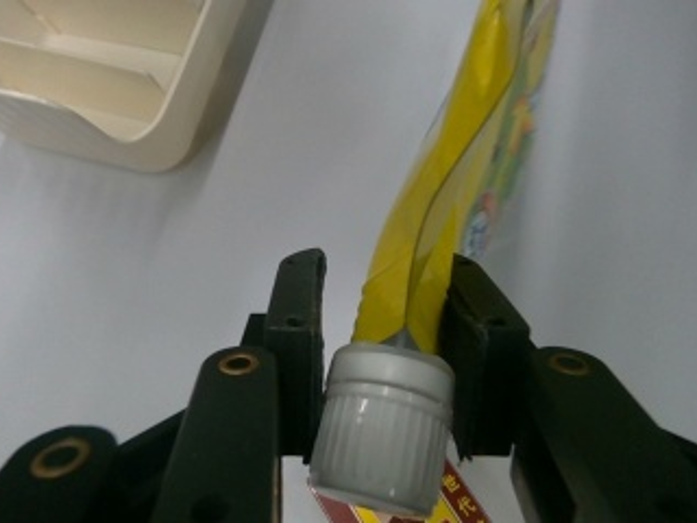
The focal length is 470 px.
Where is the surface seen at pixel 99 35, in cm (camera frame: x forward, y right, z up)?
(29.6, -16.2, 14.7)

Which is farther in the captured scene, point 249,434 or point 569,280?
point 569,280

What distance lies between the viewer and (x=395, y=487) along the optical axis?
71mm

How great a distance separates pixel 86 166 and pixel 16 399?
0.140 metres

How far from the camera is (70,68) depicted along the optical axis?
0.779ft

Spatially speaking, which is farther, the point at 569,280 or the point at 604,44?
the point at 604,44

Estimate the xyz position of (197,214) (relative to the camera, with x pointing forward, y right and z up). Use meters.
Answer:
(0.268, -0.088, 0.027)

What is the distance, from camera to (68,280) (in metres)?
0.264

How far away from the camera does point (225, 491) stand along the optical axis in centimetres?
4.9

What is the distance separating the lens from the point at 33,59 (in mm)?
239

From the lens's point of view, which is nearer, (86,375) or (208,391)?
(208,391)

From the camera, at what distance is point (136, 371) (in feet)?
0.815

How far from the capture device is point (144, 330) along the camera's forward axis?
25.4cm

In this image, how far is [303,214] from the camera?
264mm

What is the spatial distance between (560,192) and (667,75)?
0.093 metres

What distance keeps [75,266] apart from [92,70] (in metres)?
0.110

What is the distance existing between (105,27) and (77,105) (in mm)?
53
